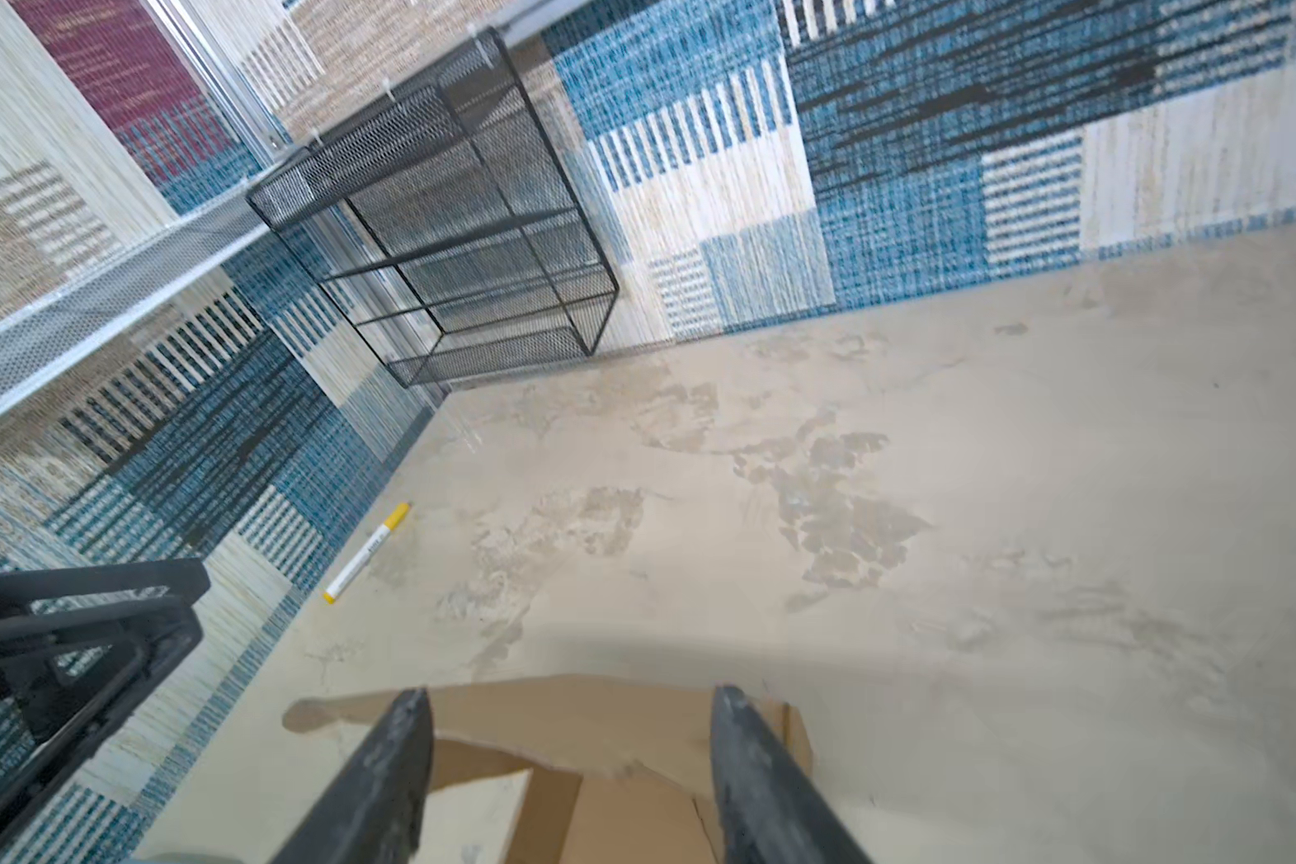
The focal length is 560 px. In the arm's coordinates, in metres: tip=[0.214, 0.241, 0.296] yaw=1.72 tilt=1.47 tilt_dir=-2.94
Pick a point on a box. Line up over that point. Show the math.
Box: pixel (617, 840)
Going straight down, the gripper lands: below the image
Error right in the image ≈ -0.108 m
Error up in the image ≈ 0.104 m
Image right, in the arm's axes = (cos(yaw), sin(yaw)) = (cos(1.72), sin(1.72)) = (-0.149, 0.989)
Image up, in the arm's axes = (-sin(yaw), cos(yaw)) = (-0.989, -0.149)
Move = error right × image right + error up × image up = -0.108 × (-0.149, 0.989) + 0.104 × (-0.989, -0.149) = (-0.087, -0.122) m
Target = tip + move = (0.214, 0.241) + (-0.087, -0.122) = (0.127, 0.119) m
Distance to move = √((-0.087)² + (-0.122)²) = 0.150 m
Lined up before the move (within 0.02 m)? 0.150 ≥ 0.02, so no
